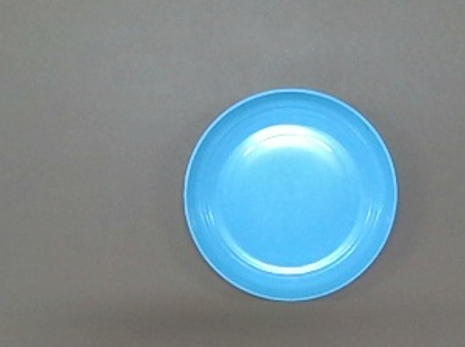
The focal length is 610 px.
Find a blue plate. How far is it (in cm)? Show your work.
Pixel: (290, 180)
Endpoints: (185, 195), (396, 195)
Size in the image = 396 − 185 = 211 px
Real size ≈ 19.6 cm
Depth = focal length × real size / size in the image = 610 × 19.6 / 211 = 56.7 cm
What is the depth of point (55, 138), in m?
0.58
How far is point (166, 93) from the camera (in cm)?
57.6
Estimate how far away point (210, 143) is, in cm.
56.5
